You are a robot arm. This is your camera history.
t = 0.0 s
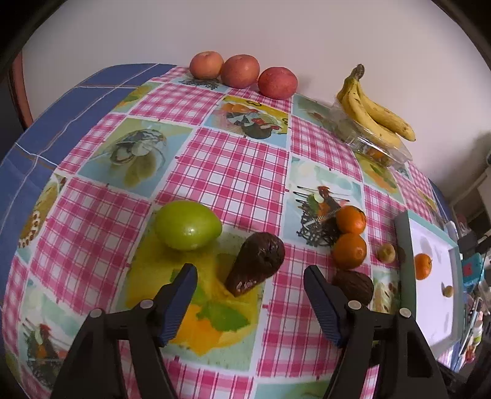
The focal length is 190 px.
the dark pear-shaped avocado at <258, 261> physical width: 31 millimetres
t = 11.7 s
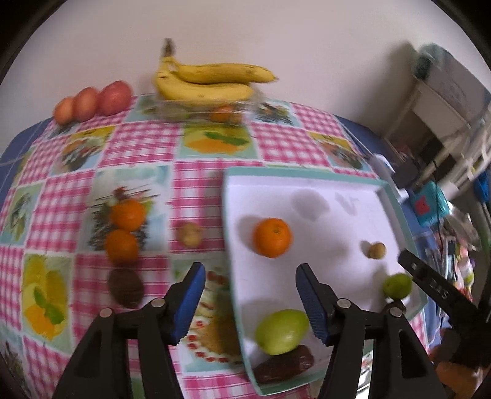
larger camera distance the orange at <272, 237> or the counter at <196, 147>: the counter
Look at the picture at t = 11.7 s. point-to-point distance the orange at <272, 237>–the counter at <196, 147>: 173 millimetres
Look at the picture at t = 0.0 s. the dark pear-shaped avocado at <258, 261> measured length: 50 millimetres
